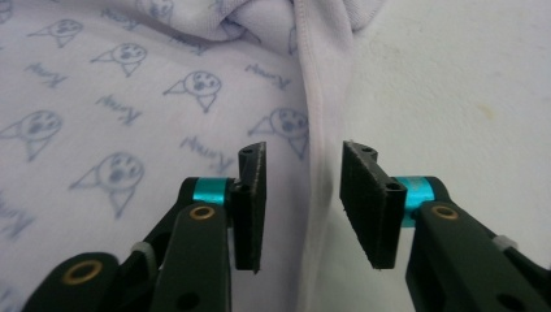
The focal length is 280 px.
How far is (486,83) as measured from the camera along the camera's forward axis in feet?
0.516

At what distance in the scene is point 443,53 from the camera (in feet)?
0.560

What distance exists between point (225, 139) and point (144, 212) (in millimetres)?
47

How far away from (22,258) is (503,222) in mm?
188

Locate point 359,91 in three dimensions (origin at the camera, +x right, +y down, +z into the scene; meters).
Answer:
(0.046, -0.035, 0.153)

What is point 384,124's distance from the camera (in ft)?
0.463

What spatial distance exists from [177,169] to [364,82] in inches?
4.29

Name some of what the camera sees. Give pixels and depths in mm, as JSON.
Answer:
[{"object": "cloth", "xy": [130, 98], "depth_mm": 149}]

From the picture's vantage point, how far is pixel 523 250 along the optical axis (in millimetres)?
109

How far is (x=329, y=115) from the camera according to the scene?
0.116 m

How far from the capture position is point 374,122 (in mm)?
142

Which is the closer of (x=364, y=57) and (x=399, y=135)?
(x=399, y=135)

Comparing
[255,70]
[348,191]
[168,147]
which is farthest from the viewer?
[255,70]

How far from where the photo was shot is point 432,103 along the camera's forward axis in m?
0.149

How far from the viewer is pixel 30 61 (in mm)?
164

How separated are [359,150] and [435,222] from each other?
34 mm

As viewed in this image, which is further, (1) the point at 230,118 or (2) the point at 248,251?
(1) the point at 230,118

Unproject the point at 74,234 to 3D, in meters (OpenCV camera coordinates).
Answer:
(-0.079, 0.031, 0.110)
